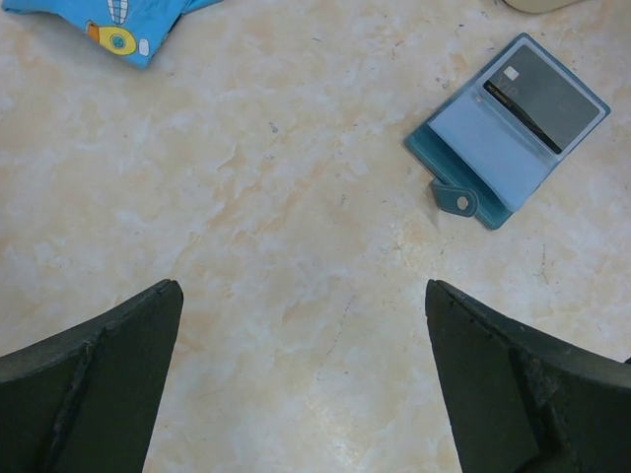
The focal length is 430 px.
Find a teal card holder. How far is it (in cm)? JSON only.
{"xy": [499, 135], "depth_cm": 34.8}
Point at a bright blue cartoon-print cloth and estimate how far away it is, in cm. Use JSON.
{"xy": [127, 25], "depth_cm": 32.8}
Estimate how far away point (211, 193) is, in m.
0.34
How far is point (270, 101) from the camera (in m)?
0.35
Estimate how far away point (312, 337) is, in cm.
32.0
